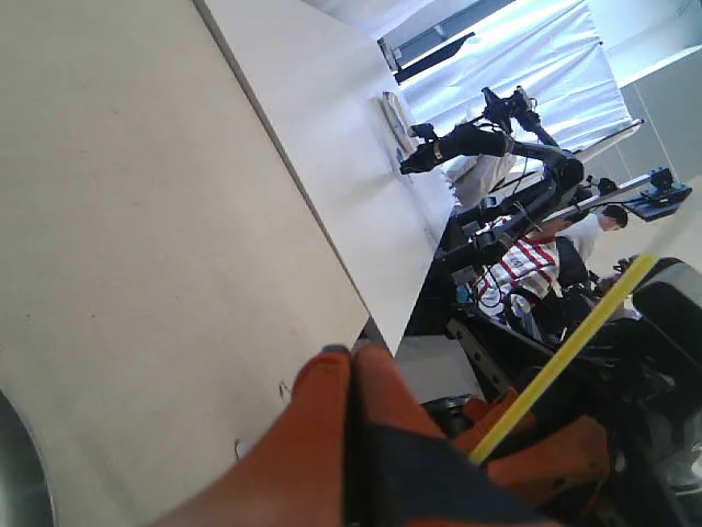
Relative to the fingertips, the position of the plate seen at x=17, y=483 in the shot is lower.
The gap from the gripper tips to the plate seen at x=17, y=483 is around 30.3 cm.
